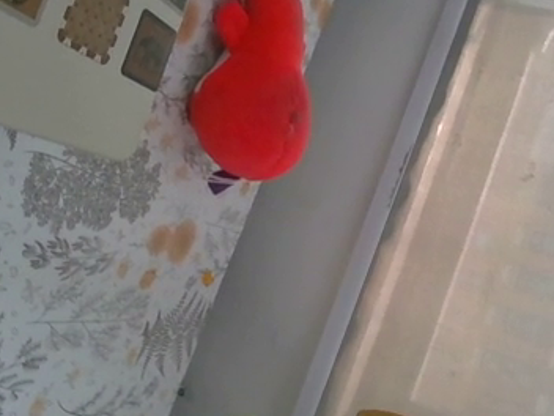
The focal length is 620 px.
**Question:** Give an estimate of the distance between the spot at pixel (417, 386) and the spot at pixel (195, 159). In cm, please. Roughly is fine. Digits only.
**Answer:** 41

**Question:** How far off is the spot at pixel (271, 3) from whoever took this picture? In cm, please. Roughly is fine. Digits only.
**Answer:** 55

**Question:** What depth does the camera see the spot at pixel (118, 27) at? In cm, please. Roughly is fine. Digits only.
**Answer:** 33

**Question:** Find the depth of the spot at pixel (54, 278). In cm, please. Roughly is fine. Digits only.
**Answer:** 48

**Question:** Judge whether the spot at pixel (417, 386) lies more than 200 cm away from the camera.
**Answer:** no

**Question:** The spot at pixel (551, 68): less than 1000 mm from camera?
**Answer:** yes

